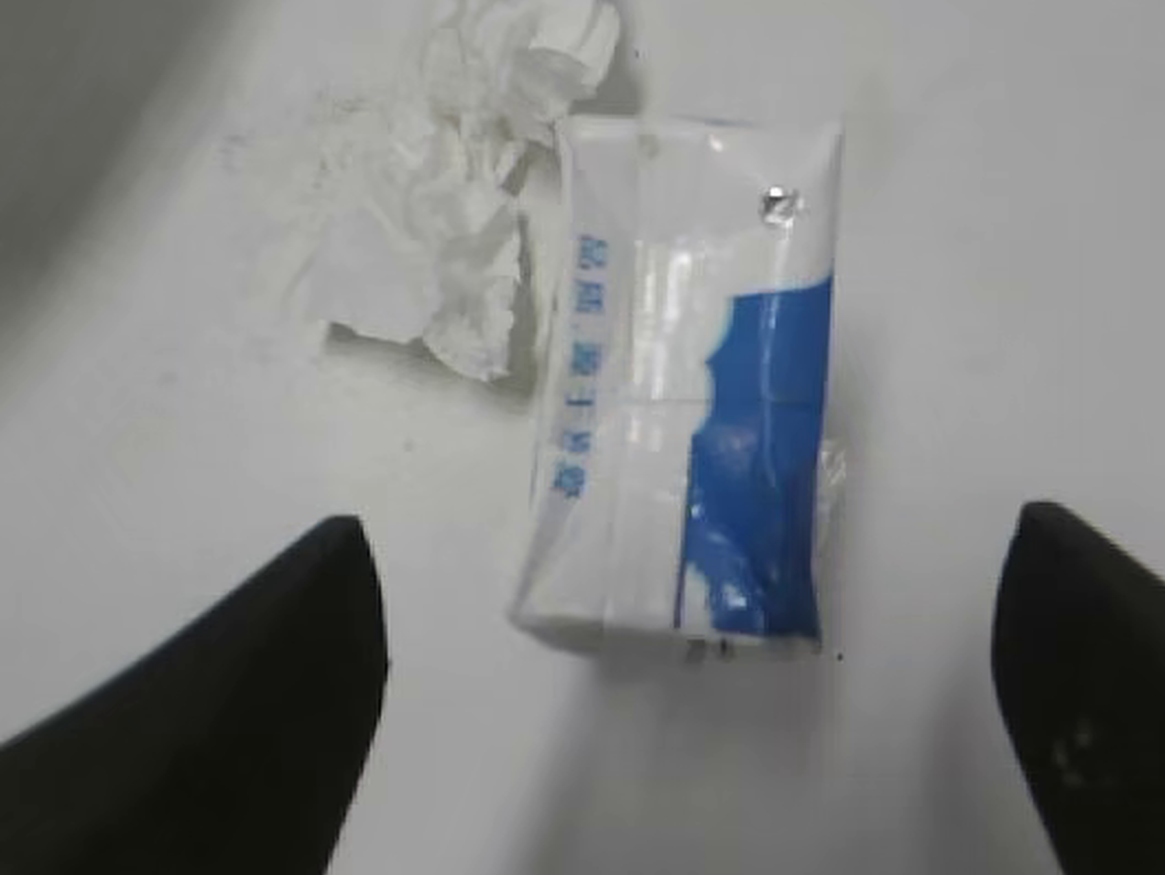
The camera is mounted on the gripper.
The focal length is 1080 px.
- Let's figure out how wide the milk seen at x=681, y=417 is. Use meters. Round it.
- ~0.03 m
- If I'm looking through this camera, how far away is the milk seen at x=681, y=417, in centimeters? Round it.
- ~12 cm
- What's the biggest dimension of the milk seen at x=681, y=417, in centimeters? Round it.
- ~6 cm
